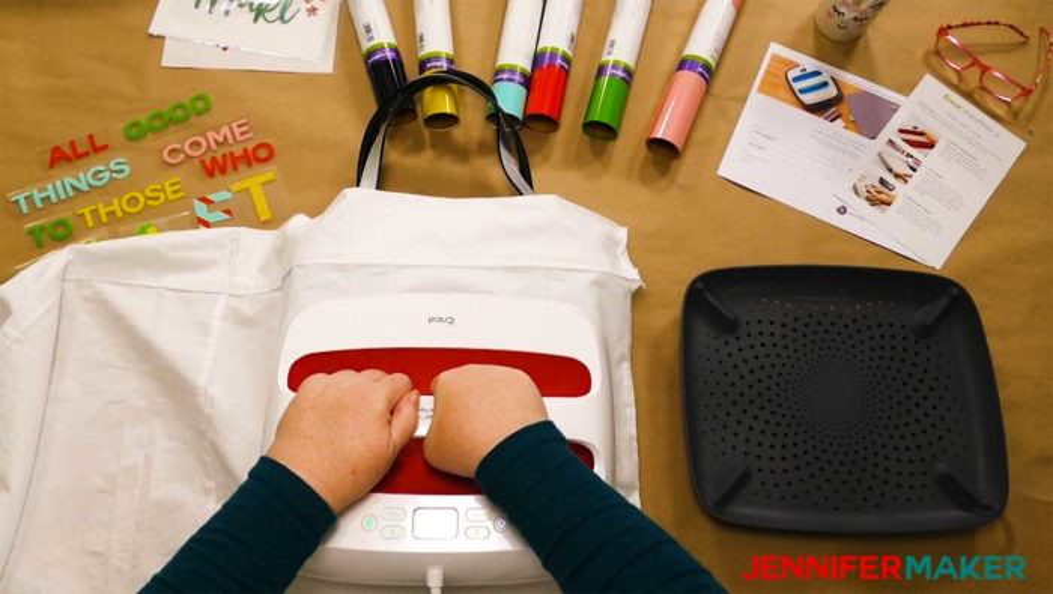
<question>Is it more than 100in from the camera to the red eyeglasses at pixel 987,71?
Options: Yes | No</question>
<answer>No</answer>
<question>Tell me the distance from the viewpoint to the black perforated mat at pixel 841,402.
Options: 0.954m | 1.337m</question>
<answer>0.954m</answer>
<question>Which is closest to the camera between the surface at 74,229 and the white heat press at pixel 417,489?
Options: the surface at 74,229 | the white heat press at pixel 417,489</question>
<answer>the white heat press at pixel 417,489</answer>
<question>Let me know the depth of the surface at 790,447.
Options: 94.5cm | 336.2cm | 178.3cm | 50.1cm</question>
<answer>94.5cm</answer>
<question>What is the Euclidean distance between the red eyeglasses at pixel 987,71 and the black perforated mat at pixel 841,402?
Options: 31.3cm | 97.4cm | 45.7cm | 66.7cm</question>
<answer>45.7cm</answer>
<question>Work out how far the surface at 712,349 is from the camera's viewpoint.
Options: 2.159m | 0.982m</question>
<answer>0.982m</answer>
